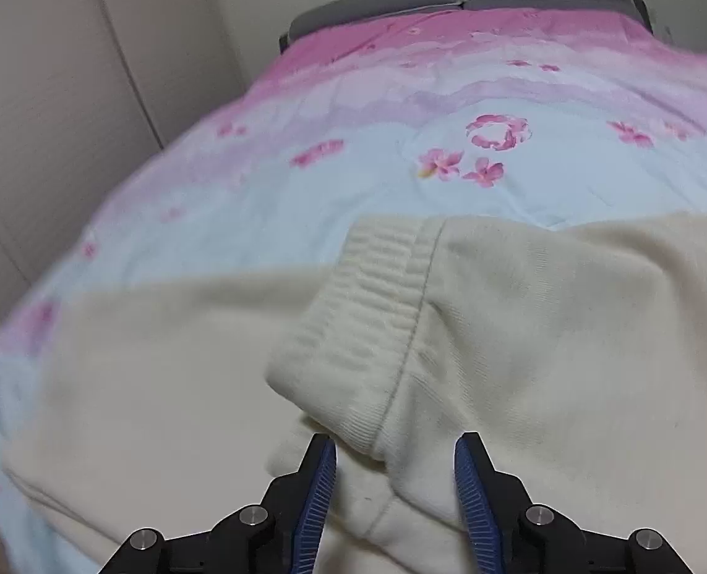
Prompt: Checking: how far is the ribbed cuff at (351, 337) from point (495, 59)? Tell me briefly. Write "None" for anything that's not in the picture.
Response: Roughly 69.9 centimeters.

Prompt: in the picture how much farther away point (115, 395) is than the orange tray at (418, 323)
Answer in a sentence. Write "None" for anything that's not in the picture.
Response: None

